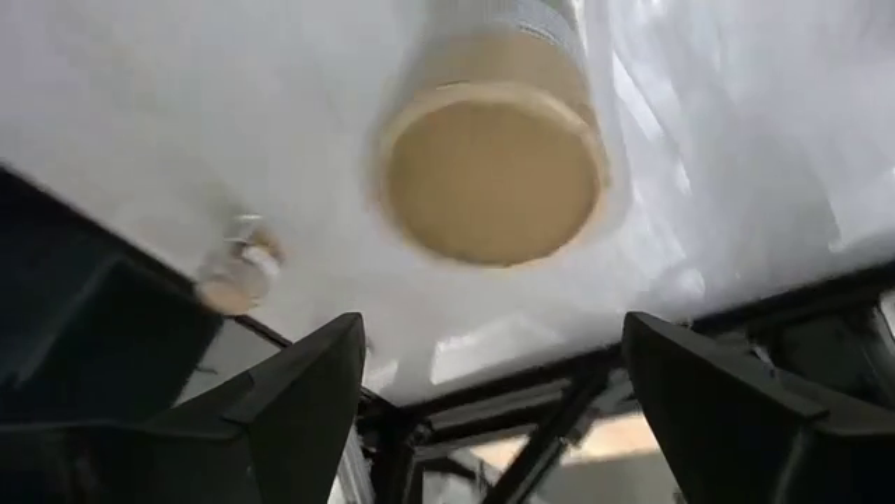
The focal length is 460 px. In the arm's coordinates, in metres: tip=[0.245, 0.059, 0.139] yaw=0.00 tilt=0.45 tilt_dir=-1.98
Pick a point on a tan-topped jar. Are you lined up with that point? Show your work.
Tan-topped jar: pixel (490, 168)
Spot straight below the gripper: (512, 251)
Error right in the picture ≈ -0.008 m
Error up in the picture ≈ 0.027 m
Picture right, in the arm's axes = (cos(yaw), sin(yaw)) = (cos(0.00), sin(0.00)) = (1.000, 0.000)
Picture up, in the arm's axes = (-sin(yaw), cos(yaw)) = (0.000, 1.000)
Move = error right * picture right + error up * picture up = -0.008 * (1.000, 0.000) + 0.027 * (0.000, 1.000) = (-0.008, 0.027) m
Target = tip + move = (0.245, 0.059) + (-0.008, 0.027) = (0.237, 0.086) m
Length of the move = sqrt((-0.008)^2 + 0.027^2) = 0.028 m
Lined up (within 0.02 m)? 0.028 >= 0.02, so no
